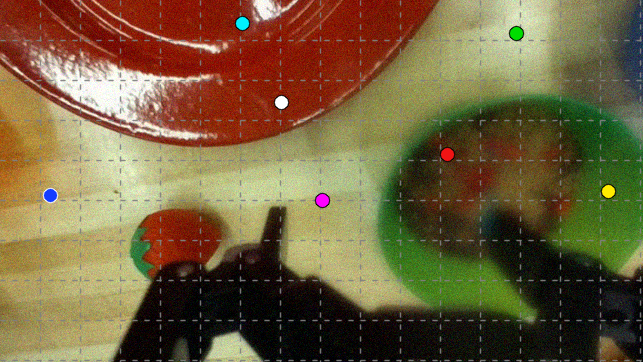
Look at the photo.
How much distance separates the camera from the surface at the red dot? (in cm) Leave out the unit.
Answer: 19.4
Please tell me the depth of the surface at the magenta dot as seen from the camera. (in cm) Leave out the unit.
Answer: 22.9
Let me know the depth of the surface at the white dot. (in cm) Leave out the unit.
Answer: 18.3
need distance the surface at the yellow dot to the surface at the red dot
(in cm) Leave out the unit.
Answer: 7.7
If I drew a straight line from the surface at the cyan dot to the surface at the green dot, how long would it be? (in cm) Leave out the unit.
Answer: 13.6
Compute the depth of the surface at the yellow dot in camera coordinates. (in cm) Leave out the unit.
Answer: 17.9
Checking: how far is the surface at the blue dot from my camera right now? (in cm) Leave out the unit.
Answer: 24.6
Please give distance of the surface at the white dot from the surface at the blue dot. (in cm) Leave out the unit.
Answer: 17.9
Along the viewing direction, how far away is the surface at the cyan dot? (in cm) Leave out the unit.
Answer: 18.9
